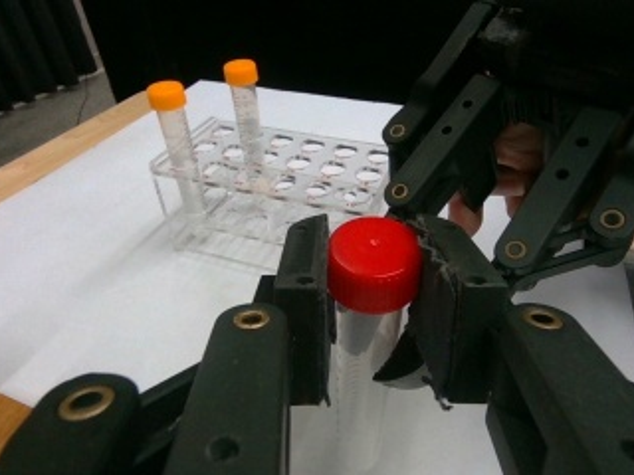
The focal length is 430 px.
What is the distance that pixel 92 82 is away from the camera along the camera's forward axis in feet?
7.67

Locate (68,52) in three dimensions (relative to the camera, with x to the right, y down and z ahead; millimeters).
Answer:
(-1274, -951, 2236)

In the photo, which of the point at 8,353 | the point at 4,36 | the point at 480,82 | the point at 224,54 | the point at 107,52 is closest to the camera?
the point at 480,82

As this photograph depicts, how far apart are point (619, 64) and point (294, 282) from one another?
10.7 centimetres

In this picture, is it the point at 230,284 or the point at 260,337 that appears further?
the point at 230,284

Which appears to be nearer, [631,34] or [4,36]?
[631,34]

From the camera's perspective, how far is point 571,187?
4.16 inches

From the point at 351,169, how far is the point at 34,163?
0.39 m

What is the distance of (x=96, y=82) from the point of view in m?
2.33

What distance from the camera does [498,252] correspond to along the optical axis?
0.11 metres

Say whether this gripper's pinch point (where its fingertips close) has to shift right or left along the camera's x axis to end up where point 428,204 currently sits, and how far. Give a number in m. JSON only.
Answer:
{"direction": "right", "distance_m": 0.023}

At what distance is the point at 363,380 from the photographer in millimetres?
109

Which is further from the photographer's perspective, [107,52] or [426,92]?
[107,52]

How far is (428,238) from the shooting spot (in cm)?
8.9

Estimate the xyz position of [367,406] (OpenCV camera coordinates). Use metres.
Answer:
(0.014, 0.048, 0.122)

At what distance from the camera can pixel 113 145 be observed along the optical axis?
1.524ft

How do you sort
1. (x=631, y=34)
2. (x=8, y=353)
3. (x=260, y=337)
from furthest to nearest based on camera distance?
(x=8, y=353) → (x=631, y=34) → (x=260, y=337)

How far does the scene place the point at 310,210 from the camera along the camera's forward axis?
0.850ft

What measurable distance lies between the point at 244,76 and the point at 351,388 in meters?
0.23

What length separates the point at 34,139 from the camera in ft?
6.10

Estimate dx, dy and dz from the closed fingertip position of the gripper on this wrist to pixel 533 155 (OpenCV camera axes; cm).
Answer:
(7.4, -4.1, 5.8)

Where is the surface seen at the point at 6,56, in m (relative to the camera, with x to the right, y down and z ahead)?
(-1.375, -0.805, 1.943)

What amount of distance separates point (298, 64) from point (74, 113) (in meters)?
1.47

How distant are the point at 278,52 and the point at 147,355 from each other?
3.292ft

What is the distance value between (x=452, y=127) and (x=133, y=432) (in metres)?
0.12

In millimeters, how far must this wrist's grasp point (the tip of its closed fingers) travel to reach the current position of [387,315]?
27

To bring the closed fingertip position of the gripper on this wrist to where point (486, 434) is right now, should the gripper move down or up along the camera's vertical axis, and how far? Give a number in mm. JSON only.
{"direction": "down", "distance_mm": 90}
